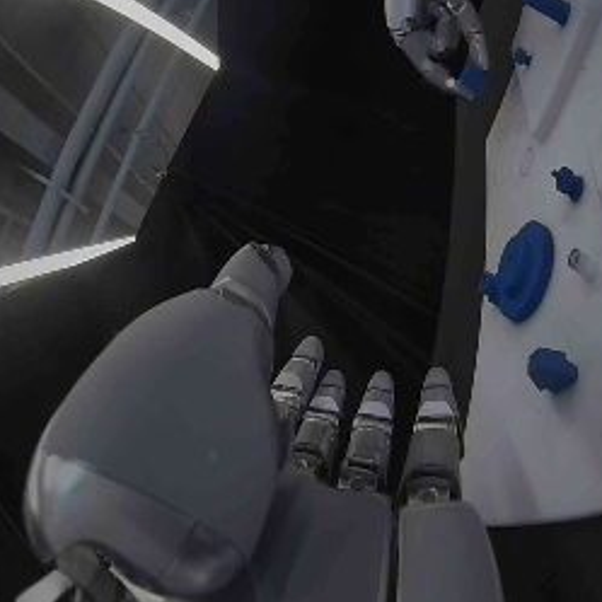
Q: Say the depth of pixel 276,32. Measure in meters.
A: 1.34
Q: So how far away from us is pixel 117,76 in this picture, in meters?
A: 1.81
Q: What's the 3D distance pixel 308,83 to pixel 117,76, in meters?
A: 1.43
